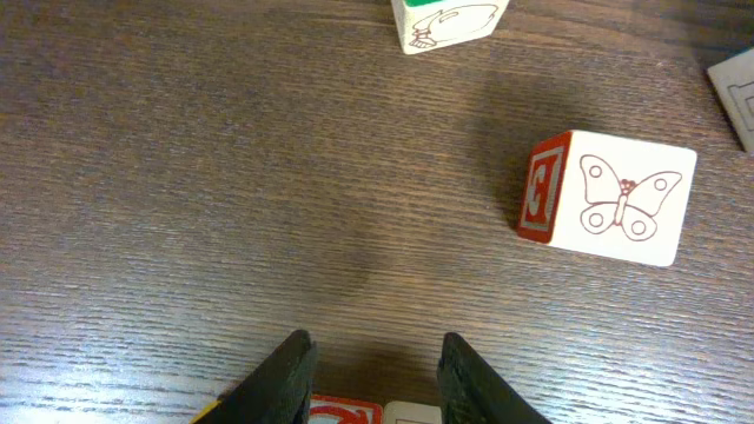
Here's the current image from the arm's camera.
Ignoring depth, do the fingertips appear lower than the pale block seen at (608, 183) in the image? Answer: yes
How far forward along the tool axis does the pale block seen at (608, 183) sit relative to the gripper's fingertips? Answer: 0.020 m
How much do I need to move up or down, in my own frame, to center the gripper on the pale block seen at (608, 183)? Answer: 0.037 m up
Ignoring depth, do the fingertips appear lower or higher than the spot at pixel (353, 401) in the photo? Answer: higher
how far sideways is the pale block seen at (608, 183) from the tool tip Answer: 0.060 m to the right
